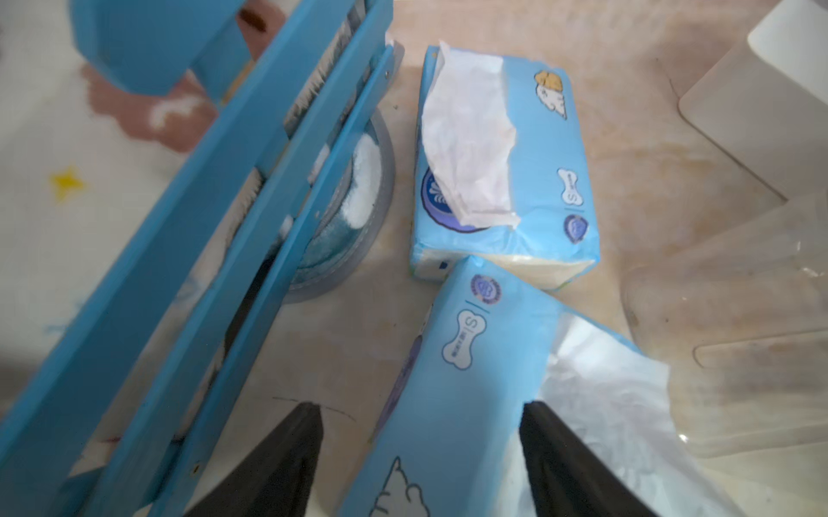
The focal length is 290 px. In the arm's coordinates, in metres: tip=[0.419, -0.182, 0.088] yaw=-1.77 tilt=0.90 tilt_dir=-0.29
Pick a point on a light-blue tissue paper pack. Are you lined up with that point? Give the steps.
Light-blue tissue paper pack: at (470, 379)
Where the gripper would land if lowered vertically: (414, 416)
Error right in the picture: about 0.022 m
Error up in the picture: about 0.012 m
Picture right, in the arm's axes = (cos(yaw), sin(yaw)) = (cos(-1.77), sin(-1.77)) = (-0.198, -0.980)
Picture up, in the arm's axes = (-sin(yaw), cos(yaw)) = (0.980, -0.198)
Move = error right * picture right + error up * picture up = 0.022 * (-0.198, -0.980) + 0.012 * (0.980, -0.198) = (0.007, -0.024) m
Goal = tip + move = (0.419, -0.182) + (0.007, -0.024) = (0.426, -0.206) m
Length of the move = sqrt(0.007^2 + (-0.024)^2) = 0.025 m
Lined up (within 0.02 m)? 0.025 >= 0.02, so no
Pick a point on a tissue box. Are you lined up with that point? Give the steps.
Tissue box: at (550, 250)
Where the gripper would land if lowered vertically: (414, 416)
Error right in the picture: about 0.068 m
Error up in the picture: about 0.068 m
Picture right, in the arm's axes = (cos(yaw), sin(yaw)) = (cos(-1.77), sin(-1.77)) = (-0.198, -0.980)
Picture up, in the arm's axes = (-sin(yaw), cos(yaw)) = (0.980, -0.198)
Move = error right * picture right + error up * picture up = 0.068 * (-0.198, -0.980) + 0.068 * (0.980, -0.198) = (0.053, -0.080) m
Goal = tip + move = (0.419, -0.182) + (0.053, -0.080) = (0.472, -0.262) m
Length of the move = sqrt(0.053^2 + (-0.080)^2) = 0.096 m
Lined up (within 0.02 m)? 0.096 >= 0.02, so no
